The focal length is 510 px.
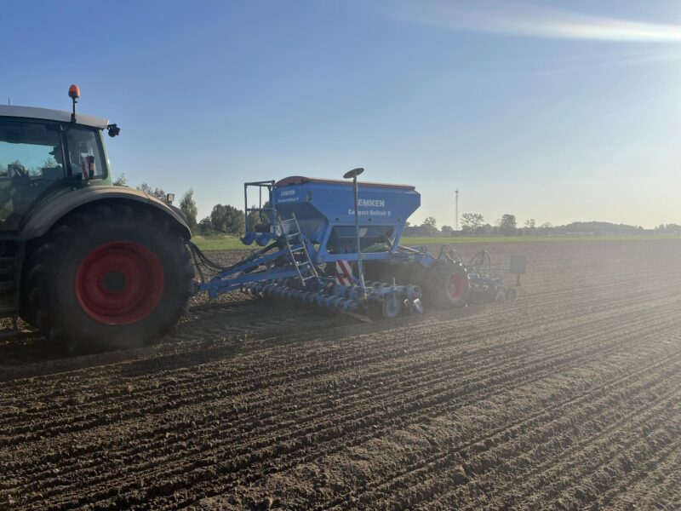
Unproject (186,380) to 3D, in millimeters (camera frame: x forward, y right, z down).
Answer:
(4301, -1284, 1042)

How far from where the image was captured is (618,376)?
4.72 metres

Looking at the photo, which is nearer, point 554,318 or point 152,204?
point 152,204

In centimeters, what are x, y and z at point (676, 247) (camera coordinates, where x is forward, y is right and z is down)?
(3356, 2190, -53)

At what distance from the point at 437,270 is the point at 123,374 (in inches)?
216

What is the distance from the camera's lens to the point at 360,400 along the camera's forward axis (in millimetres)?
3959

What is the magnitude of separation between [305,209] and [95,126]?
3.53 meters

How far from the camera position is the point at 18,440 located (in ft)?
10.3

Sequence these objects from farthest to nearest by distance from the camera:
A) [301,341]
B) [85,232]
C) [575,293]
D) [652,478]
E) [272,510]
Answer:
1. [575,293]
2. [301,341]
3. [85,232]
4. [652,478]
5. [272,510]

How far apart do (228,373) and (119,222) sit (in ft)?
5.72

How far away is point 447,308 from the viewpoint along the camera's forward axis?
8.56m

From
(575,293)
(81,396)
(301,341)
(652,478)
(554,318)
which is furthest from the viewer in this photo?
(575,293)

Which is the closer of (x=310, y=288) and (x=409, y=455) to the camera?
(x=409, y=455)

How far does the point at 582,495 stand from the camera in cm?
280

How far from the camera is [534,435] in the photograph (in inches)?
136

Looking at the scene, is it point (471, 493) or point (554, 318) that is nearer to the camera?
point (471, 493)

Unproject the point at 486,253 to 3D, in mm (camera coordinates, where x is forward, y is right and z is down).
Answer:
(10633, 3016, -44)

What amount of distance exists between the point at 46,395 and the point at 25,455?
96cm

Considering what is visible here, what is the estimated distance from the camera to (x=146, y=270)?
5008mm

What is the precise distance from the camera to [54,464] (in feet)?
9.45

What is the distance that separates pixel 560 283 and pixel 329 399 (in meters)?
10.4

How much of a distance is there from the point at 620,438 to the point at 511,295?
21.3ft

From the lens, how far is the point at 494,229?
231 feet
